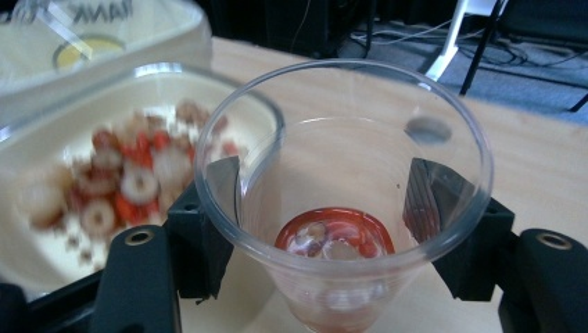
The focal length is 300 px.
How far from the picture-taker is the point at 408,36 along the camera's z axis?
1.811 m

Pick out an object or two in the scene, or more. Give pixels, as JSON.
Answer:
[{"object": "clear plastic cup", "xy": [343, 201]}]

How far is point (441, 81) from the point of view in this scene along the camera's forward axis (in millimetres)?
1471

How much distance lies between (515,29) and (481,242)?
1143 mm

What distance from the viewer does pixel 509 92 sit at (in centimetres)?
136.9

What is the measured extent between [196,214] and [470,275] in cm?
6.9

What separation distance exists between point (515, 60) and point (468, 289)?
1.928 m

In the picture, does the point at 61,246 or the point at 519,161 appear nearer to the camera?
the point at 61,246

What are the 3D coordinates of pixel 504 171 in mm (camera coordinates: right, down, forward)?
(206, 5, 293)

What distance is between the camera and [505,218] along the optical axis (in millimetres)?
69

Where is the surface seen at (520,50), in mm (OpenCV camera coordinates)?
(1226, -623, 1613)

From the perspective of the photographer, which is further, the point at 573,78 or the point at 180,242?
the point at 573,78

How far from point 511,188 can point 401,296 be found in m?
0.158

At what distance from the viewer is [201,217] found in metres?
0.071

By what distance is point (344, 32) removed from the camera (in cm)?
172.2

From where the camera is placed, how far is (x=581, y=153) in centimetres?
30.2

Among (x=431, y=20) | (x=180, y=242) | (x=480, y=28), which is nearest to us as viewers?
(x=180, y=242)

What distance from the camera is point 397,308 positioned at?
210 mm
